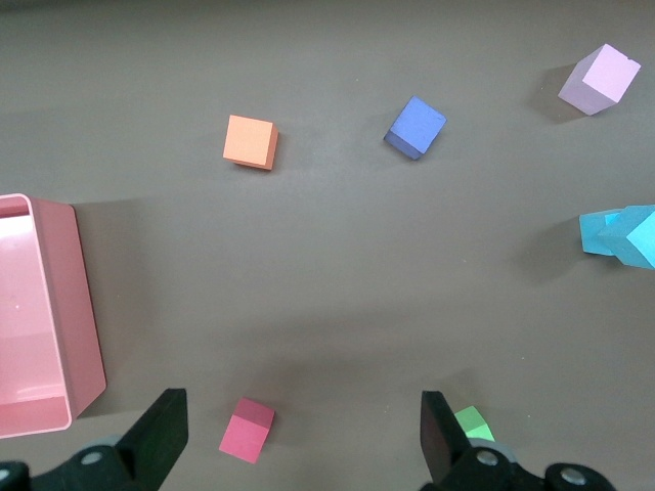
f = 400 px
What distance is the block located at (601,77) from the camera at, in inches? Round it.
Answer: Approximately 22 inches.
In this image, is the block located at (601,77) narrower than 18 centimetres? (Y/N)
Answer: Y
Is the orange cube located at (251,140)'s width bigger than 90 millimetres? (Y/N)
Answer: N
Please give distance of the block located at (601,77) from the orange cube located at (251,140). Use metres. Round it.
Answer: I'd say 0.49 metres.
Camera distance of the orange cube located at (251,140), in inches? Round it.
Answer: 21 inches or so.
